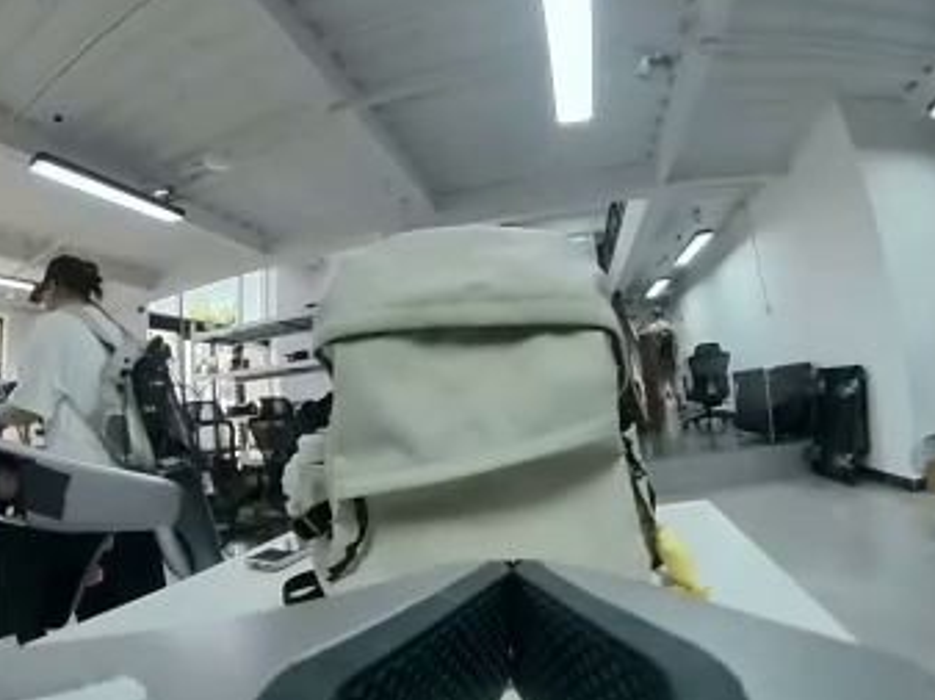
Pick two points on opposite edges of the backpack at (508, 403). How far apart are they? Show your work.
Physical size ≈ 23.4 cm
Opposite edges: (330, 413), (617, 397)
Apparent size = √((617 - 330)² + (413 - 397)²) = 287 px
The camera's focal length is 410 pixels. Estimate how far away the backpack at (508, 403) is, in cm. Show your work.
Distance from the camera = focal length × physical size / apparent size = 410 × 23.4 / 287 = 33.4 cm
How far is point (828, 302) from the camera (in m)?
2.87
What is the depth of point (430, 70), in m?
2.04
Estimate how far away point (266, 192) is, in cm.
289.1
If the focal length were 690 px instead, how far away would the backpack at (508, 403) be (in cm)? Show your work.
Distance from the camera = focal length × physical size / apparent size = 690 × 23.4 / 287 = 56.3 cm
